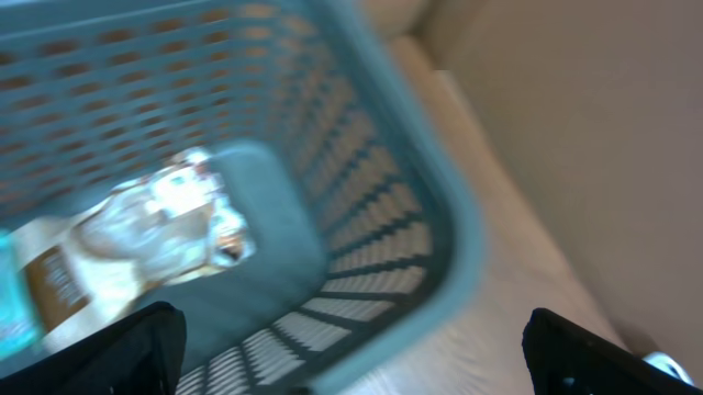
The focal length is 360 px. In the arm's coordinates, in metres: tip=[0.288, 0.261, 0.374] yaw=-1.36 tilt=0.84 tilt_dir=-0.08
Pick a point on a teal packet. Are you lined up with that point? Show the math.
Teal packet: pixel (20, 328)
Spot straight below the gripper: (256, 322)
Offset right in the image ≈ -0.210 m
Offset up in the image ≈ -0.008 m
Image right, in the arm's axes = (cos(yaw), sin(yaw)) = (cos(-1.36), sin(-1.36)) = (0.209, -0.978)
Image up, in the arm's axes = (-sin(yaw), cos(yaw)) = (0.978, 0.209)
Move = offset right · image right + offset up · image up = -0.210 · (0.209, -0.978) + (-0.008) · (0.978, 0.209) = (-0.052, 0.204) m
Goal = tip + move = (0.288, 0.261) + (-0.052, 0.204) = (0.236, 0.465) m
Distance to move = √((-0.052)² + 0.204²) = 0.211 m
Lined up (within 0.02 m)? 0.211 ≥ 0.02, so no
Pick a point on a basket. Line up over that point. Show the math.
Basket: pixel (253, 78)
Spot straight below the gripper: (256, 322)
Offset right in the image ≈ -0.036 m
Offset up in the image ≈ 0.234 m
Image right, in the arm's axes = (cos(yaw), sin(yaw)) = (cos(-1.36), sin(-1.36)) = (0.209, -0.978)
Image up, in the arm's axes = (-sin(yaw), cos(yaw)) = (0.978, 0.209)
Move = offset right · image right + offset up · image up = -0.036 · (0.209, -0.978) + 0.234 · (0.978, 0.209) = (0.221, 0.084) m
Goal = tip + move = (0.288, 0.261) + (0.221, 0.084) = (0.509, 0.345) m
Distance to move = √(0.221² + 0.084²) = 0.236 m
Lined up before moving (within 0.02 m)? 0.236 ≥ 0.02, so no
